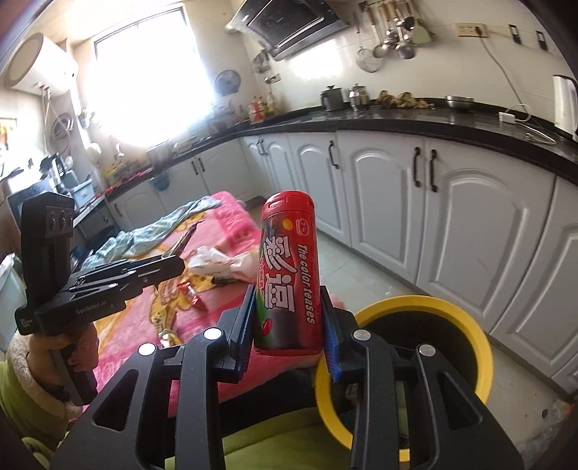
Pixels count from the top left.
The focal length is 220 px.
(1) Between the red candy tube at pixel 289,268 and the blue-grey cloth at pixel 151,231, which is nearer the lens?
Solution: red candy tube
(2) Which is the more distant of the spot at pixel 264,417 and the spot at pixel 414,157?
Solution: spot at pixel 414,157
(3) Quick one: depth of the spot at pixel 326,391? In cm, please. A rough figure will do. Leave out the unit.
Solution: 25
(4) Check whether the distance from the camera to the spot at pixel 446,89 is below 30 centimetres. (Y/N)
Solution: N.
(5) Order the spot at pixel 378,271 and the spot at pixel 471,243 by distance to the camera: which is closest?
Solution: spot at pixel 471,243
(6) is the spot at pixel 326,79 closer than 90 centimetres to the camera
(Y/N)
Solution: N.
